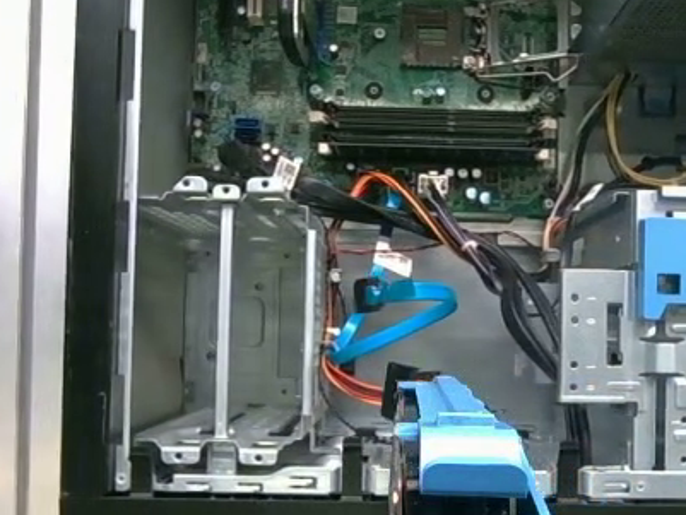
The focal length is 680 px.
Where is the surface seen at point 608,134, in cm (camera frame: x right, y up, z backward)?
(16.9, 7.9, -42.5)

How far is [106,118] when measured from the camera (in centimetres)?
30.8

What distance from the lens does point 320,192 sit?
1.271 ft

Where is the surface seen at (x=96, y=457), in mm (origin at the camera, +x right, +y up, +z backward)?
(-105, -86, -294)

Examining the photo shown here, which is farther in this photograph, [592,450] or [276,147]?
[276,147]

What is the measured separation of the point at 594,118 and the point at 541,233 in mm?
82

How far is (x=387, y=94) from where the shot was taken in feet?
1.518

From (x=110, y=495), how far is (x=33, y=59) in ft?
1.106

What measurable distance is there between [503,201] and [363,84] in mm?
122

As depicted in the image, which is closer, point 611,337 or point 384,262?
point 611,337

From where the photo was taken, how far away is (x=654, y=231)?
11.38 inches

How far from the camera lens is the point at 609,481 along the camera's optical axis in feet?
0.926

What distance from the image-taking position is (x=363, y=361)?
0.463 metres

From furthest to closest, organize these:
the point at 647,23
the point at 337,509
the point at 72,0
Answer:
the point at 72,0
the point at 647,23
the point at 337,509

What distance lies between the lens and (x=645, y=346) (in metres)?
0.292

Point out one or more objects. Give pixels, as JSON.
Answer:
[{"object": "empty grey drive cage", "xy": [233, 334]}]

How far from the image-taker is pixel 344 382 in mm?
364

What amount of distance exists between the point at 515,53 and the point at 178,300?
0.278 metres
